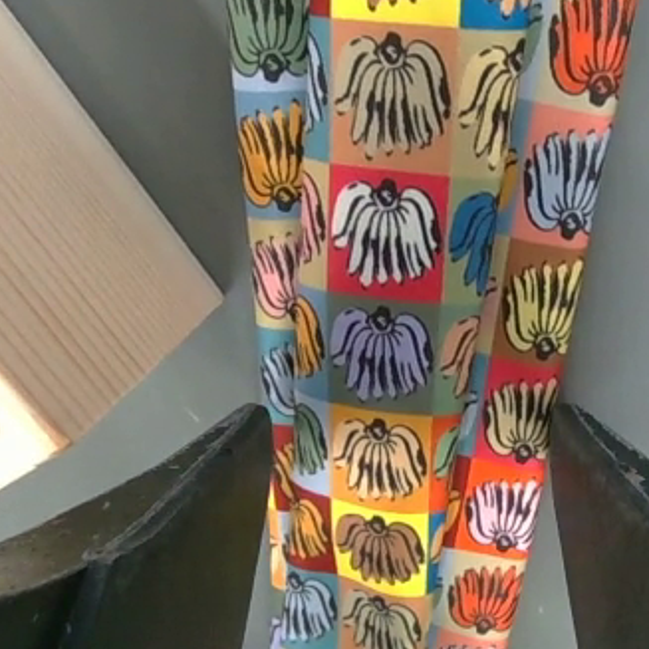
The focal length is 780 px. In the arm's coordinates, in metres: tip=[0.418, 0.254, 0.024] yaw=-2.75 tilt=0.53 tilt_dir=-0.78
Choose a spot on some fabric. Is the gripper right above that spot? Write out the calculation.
Fabric: at (431, 0)
Going straight down, the gripper lands at: (409, 419)
Offset right in the picture: about 0.006 m
Offset up in the picture: about 0.074 m
Picture right, in the arm's axes = (cos(yaw), sin(yaw)) = (cos(-2.75), sin(-2.75)) = (-0.924, -0.382)
Picture up, in the arm's axes = (-sin(yaw), cos(yaw)) = (0.382, -0.924)
Move = offset right * picture right + offset up * picture up = 0.006 * (-0.924, -0.382) + 0.074 * (0.382, -0.924) = (0.023, -0.071) m
Target = tip + move = (0.418, 0.254) + (0.023, -0.071) = (0.441, 0.183) m
Length of the move = sqrt(0.023^2 + (-0.071)^2) = 0.075 m
Lined up (within 0.02 m)? 0.075 >= 0.02, so no
